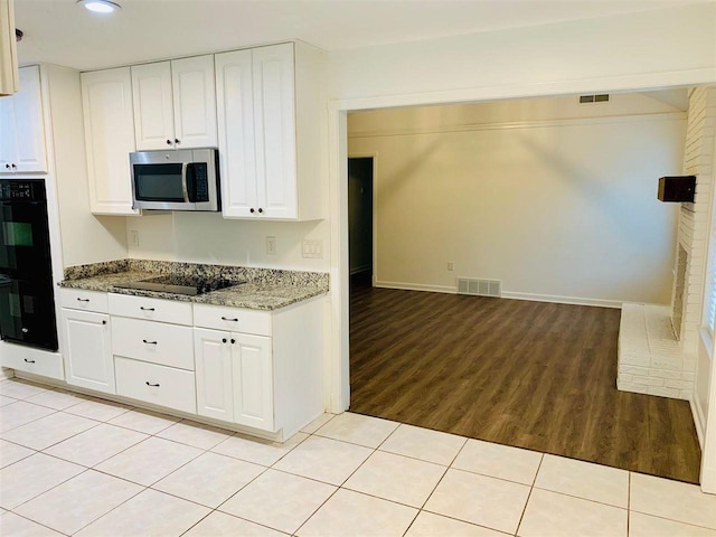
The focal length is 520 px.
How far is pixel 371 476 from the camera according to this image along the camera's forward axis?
2.71 m

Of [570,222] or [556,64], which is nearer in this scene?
[556,64]

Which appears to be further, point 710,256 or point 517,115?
point 517,115

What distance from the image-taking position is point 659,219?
19.9 ft

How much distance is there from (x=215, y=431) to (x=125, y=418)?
677 millimetres

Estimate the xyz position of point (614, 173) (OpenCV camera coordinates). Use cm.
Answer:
(308, -113, 620)

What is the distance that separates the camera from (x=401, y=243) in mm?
7664

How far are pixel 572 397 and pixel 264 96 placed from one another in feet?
9.71

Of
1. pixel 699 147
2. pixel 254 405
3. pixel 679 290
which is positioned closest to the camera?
pixel 254 405

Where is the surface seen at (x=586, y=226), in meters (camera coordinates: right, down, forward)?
(2.84, -0.52, 6.41)

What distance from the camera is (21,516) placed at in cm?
239

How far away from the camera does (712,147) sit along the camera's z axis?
140 inches

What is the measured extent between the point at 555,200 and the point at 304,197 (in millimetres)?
4412

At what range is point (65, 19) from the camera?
2611 mm

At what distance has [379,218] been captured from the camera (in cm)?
777

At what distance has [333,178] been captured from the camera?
3.29m

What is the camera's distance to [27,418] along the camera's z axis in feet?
11.2

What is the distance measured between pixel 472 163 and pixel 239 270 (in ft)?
14.0

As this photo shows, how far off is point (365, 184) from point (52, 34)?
658 centimetres

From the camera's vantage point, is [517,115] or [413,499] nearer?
[413,499]

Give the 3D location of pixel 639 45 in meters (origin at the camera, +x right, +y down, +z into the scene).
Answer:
(1.36, -1.08, 2.49)

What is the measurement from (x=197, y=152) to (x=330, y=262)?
111cm

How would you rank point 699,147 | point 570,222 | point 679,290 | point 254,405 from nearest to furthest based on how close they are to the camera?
point 254,405
point 699,147
point 679,290
point 570,222
